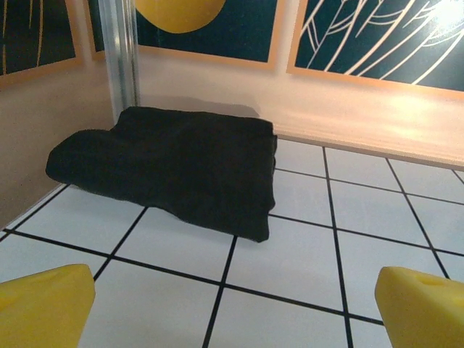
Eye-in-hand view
Prompt: Left/right offset of the black cloth located at column 201, row 167 with respect to the end effector? Answer in m.
Response: left: 0.033 metres

Prompt: How far forward along the gripper's axis does the black cloth located at column 201, row 167 sit relative to the gripper's fingertips? Answer in m.
Response: about 0.207 metres

